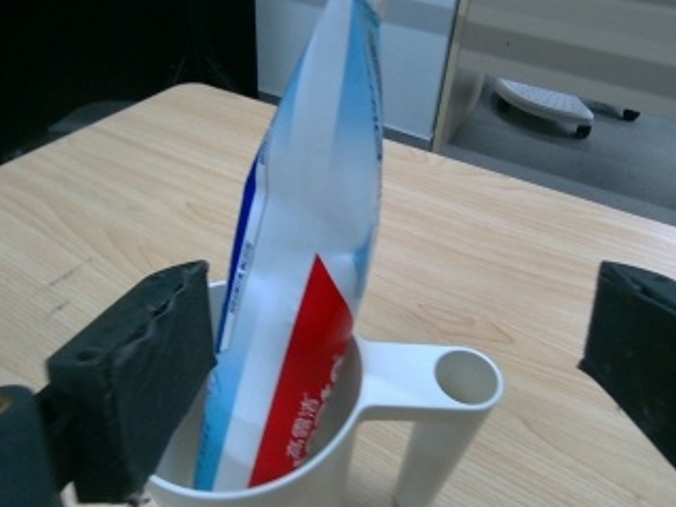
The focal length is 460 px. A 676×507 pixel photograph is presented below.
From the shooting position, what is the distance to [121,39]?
1412 mm

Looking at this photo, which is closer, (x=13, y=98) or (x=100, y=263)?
(x=100, y=263)

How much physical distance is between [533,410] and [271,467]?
15.6cm

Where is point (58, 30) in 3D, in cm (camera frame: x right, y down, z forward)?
(-73.9, -59.1, 124.5)

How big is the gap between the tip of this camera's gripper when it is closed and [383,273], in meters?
0.203

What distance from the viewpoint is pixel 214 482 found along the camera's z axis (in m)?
0.149

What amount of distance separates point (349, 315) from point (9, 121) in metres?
1.447

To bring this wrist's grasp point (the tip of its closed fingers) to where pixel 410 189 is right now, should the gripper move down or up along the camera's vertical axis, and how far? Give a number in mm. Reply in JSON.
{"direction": "up", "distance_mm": 62}

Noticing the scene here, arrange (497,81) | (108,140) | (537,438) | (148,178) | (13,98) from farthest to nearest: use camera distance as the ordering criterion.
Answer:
(497,81) > (13,98) > (108,140) > (148,178) > (537,438)

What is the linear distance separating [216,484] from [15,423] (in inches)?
4.25

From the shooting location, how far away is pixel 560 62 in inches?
50.78

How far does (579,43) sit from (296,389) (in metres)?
1.440

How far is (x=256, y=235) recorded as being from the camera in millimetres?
133

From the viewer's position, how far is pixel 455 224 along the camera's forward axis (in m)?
0.357

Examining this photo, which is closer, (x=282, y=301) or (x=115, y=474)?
(x=115, y=474)

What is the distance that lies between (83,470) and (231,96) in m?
0.496

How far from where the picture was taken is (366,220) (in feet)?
0.413

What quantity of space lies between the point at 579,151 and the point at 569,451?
1.832m

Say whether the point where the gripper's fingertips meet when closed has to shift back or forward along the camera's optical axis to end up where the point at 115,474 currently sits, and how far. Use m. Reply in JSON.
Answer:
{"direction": "back", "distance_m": 0.047}

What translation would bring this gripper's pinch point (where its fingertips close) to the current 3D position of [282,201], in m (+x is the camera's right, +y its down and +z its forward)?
(-0.029, -0.020, 0.013)

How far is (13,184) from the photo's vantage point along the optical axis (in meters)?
0.366

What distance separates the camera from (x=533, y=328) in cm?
28.1

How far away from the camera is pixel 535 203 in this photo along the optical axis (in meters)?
0.383

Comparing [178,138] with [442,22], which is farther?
[442,22]

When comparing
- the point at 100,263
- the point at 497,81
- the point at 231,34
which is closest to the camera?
the point at 100,263

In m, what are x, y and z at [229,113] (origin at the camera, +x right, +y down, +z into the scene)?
(-0.111, -0.145, 0.480)

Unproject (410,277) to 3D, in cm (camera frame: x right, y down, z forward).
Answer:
(5.0, 1.7, 31.1)
